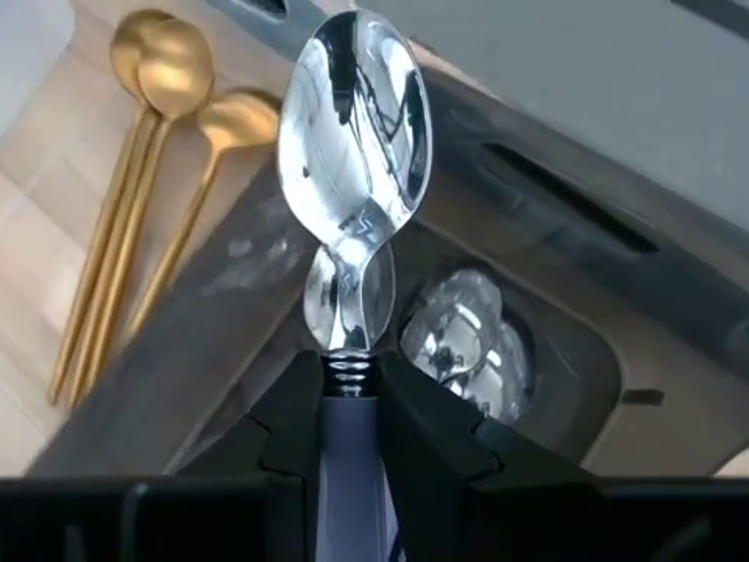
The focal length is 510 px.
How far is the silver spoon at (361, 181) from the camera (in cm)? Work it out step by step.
Physical size ≈ 3.0 cm
Endpoints: (280, 181), (428, 181)
Apparent size = 428 − 280 = 148 px
Distance = focal length × physical size ÷ apparent size = 510 × 3.0 ÷ 148 = 10.3 cm
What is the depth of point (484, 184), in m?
0.207
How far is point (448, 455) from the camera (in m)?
0.065
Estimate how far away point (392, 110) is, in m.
0.101
